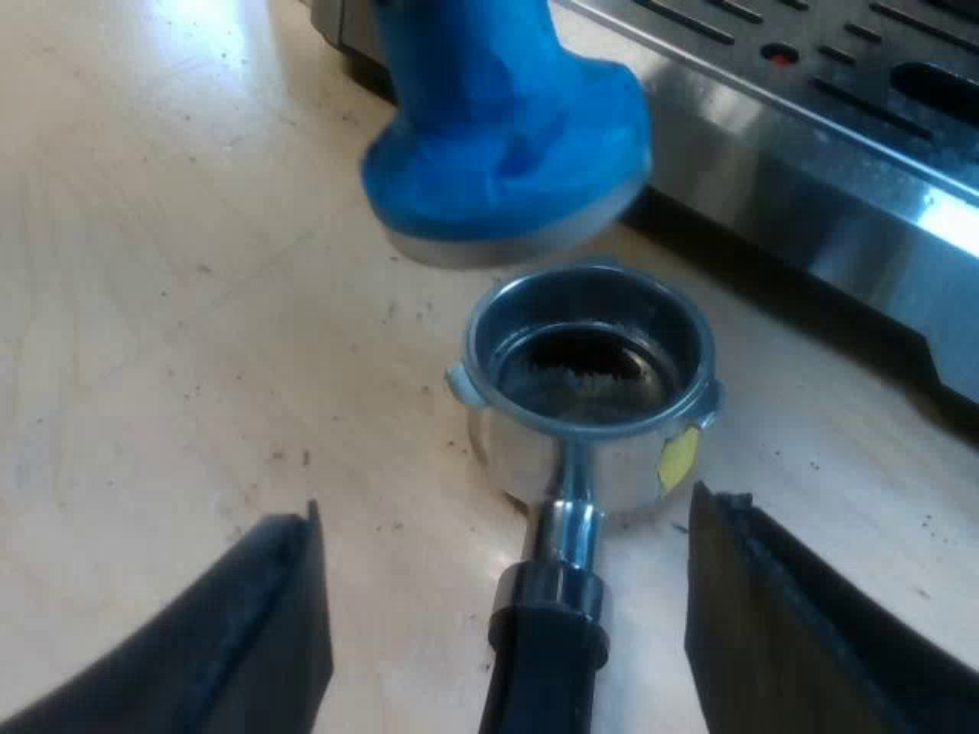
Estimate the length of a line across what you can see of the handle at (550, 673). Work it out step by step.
Real span ≈ 2.0 cm
Edges: (494, 668), (593, 678)
Span in the image = sqrt((593 - 494)^2 + (678 - 668)^2) = 100 px
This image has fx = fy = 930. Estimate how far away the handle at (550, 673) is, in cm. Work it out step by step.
Depth = focal length * real span / span in the image = 930 * 2.0 / 100 = 18.6 cm
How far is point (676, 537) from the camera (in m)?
0.233
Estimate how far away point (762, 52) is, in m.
0.269
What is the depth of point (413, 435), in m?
0.249
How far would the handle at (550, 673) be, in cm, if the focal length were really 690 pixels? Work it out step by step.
Depth = focal length * real span / span in the image = 690 * 2.0 / 100 = 13.8 cm
